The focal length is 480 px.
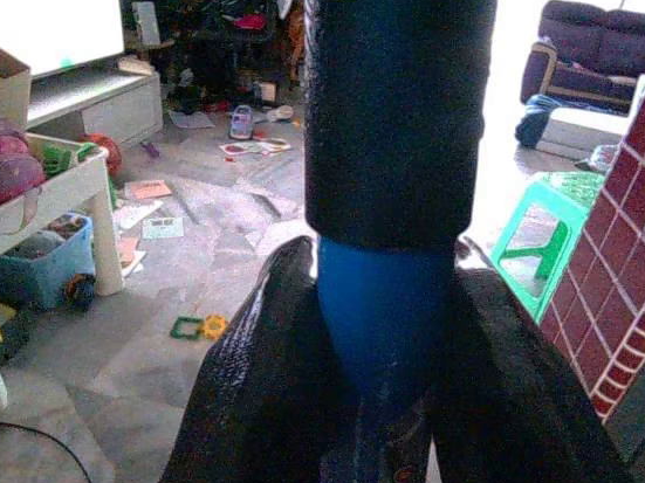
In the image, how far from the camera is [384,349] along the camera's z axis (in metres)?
0.067

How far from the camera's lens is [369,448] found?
3.02 inches

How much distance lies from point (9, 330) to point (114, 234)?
0.311m

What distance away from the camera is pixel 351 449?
0.250ft

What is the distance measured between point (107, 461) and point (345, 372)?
1.032 meters

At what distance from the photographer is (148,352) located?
3.759ft

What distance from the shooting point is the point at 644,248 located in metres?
0.385

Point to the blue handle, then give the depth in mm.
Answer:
(384, 319), 65 mm

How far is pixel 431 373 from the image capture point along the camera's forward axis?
7.5cm

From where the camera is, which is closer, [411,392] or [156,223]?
[411,392]

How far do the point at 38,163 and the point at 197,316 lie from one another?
51.8 cm

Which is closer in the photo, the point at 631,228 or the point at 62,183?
the point at 631,228

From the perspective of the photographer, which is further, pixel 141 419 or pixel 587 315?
pixel 141 419

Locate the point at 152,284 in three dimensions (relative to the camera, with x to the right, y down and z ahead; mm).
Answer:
(-474, 121, 1346)

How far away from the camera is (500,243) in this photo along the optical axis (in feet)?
4.339

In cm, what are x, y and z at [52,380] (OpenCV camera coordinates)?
(-58.8, 30.3, 105.9)

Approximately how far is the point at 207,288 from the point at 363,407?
1329 mm

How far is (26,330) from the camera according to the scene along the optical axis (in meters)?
1.121
